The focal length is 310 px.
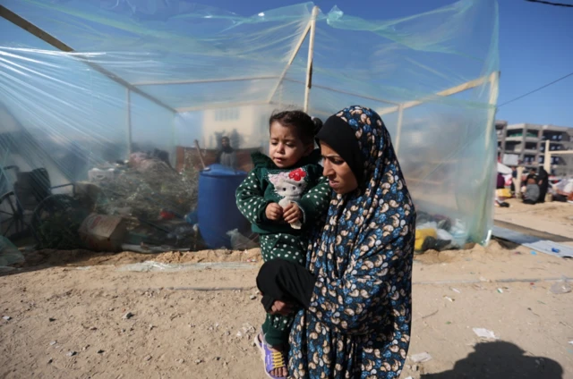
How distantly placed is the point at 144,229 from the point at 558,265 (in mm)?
6340

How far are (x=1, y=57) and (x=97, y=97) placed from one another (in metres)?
1.10

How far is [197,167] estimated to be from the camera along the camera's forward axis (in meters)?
4.87

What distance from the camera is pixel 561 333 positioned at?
113 inches

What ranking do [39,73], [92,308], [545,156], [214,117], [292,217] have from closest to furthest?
1. [292,217]
2. [92,308]
3. [39,73]
4. [214,117]
5. [545,156]

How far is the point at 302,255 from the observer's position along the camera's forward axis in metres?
1.35

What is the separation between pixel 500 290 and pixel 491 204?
203 centimetres

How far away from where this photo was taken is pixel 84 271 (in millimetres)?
3699

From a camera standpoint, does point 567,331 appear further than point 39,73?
No

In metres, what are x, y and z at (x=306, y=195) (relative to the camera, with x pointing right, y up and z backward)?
(0.08, -0.02, -1.29)

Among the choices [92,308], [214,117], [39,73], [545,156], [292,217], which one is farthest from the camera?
[545,156]

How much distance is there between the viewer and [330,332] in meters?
1.12

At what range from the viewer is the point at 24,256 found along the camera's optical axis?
13.1ft

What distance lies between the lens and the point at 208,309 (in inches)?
118

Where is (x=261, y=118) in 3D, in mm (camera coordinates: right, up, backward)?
(-416, 1201, -5152)

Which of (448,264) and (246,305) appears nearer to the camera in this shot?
(246,305)

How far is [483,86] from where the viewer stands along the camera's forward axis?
509 centimetres

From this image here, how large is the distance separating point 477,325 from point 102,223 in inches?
186

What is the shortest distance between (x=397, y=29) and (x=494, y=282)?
3803mm

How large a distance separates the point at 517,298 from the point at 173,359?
12.5 ft

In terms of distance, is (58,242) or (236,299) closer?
(236,299)

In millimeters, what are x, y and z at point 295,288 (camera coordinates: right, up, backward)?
(32, -342, -1054)

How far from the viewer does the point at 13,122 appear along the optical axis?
3.97 meters
